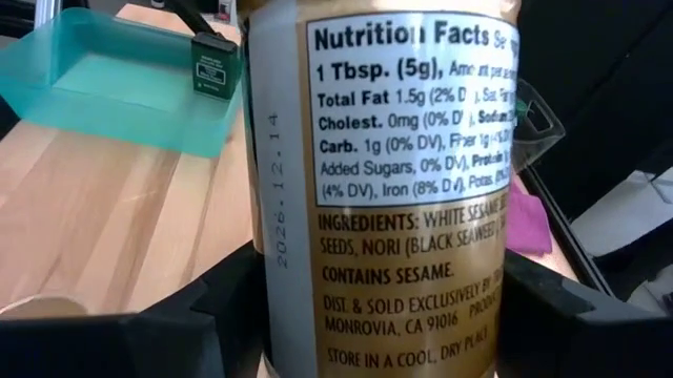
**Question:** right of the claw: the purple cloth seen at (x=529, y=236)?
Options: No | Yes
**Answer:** Yes

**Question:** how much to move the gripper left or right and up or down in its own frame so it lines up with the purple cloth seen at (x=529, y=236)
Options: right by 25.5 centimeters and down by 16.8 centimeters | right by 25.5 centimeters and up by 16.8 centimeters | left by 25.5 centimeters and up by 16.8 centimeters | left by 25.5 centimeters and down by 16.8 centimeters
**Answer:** right by 25.5 centimeters and down by 16.8 centimeters

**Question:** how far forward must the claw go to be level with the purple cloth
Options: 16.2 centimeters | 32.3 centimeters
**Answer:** 32.3 centimeters

